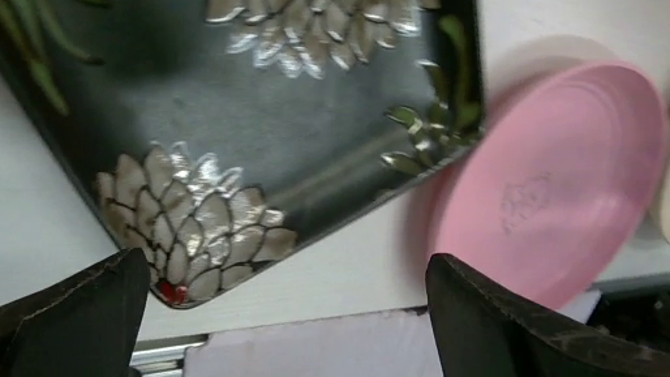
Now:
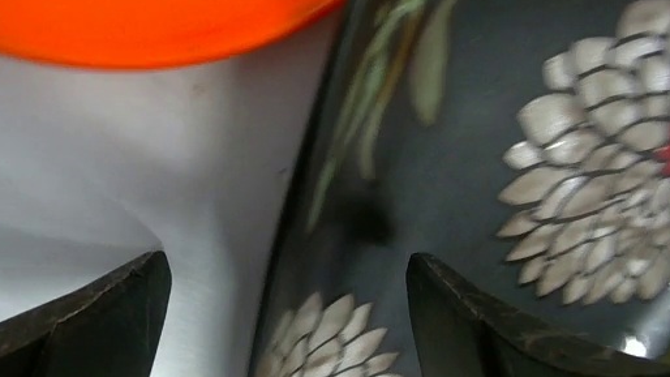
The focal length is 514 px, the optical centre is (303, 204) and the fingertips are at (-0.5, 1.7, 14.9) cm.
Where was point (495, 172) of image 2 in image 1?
[187, 5]
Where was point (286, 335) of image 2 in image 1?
[118, 191]
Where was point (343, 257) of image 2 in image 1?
[123, 121]
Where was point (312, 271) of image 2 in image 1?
[105, 140]
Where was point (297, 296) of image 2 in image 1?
[108, 161]
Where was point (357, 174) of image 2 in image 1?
[77, 59]
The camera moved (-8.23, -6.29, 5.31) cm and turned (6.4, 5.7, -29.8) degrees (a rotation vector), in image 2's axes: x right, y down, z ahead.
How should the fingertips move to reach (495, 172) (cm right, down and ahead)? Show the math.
Same point in image 1: (187, 5)
Lens distortion: small
Corrected for the turn = (187, 5) rotated by (-6.4, -5.7, 29.8) degrees = (239, 21)
Parallax in x = 239 − 495 = -256 px
Pixels from centre = 239 − 303 = -64 px
Depth = (focal length × move right − pixels from centre × move ahead) ÷ parallax = (514 × (-8.23) − (-64) × 5.31) ÷ (-256) = (-4230.22 − (-339.84)) ÷ (-256) = -3890.38 ÷ (-256) = 15.2 cm
Right of the camera = (x − centre x) × depth ÷ focal length = (495 − 303) × 15.2 ÷ 514 = 5.7 cm
Down from the camera = (y − centre y) × depth ÷ focal length = (172 − 204) × 15.2 ÷ 514 = -0.9 cm
Offset = (right, down, depth) − fingertips = (5.7, -0.9, 15.2) − (-0.5, 1.7, 14.9) = (6.2, -2.6, 0.3) cm
Is that point where the fingertips would close? no
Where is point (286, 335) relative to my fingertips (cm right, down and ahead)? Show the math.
Same point in image 1: (118, 191)
Lens distortion: small
Corrected for the turn = (118, 191) rotated by (-6.4, -5.7, 29.8) degrees = (79, 140)
Parallax in x = 79 − 286 = -207 px
Pixels from centre = 79 − 303 = -224 px
Depth = (focal length × move right − pixels from centre × move ahead) ÷ parallax = (514 × (-8.23) − (-224) × 5.31) ÷ (-207) = (-4230.22 − (-1189.44)) ÷ (-207) = -3040.78 ÷ (-207) = 14.7 cm
Right of the camera = (x − centre x) × depth ÷ focal length = (286 − 303) × 14.7 ÷ 514 = -0.5 cm
Down from the camera = (y − centre y) × depth ÷ focal length = (335 − 204) × 14.7 ÷ 514 = 3.7 cm
Offset = (right, down, depth) − fingertips = (-0.5, 3.7, 14.7) − (-0.5, 1.7, 14.9) = (0.0, 2.0, -0.2) cm
Is that point where the fingertips would close? maybe
